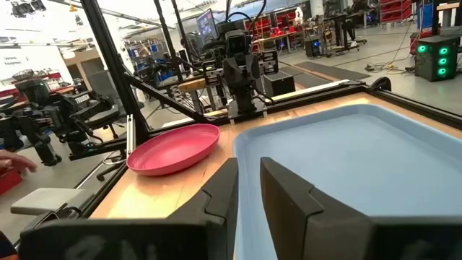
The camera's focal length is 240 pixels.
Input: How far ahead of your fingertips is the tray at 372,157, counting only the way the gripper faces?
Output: 10.2 inches
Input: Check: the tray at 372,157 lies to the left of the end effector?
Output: no
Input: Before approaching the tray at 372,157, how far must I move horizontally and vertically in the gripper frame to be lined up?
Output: right 9.1 inches and down 5.0 inches
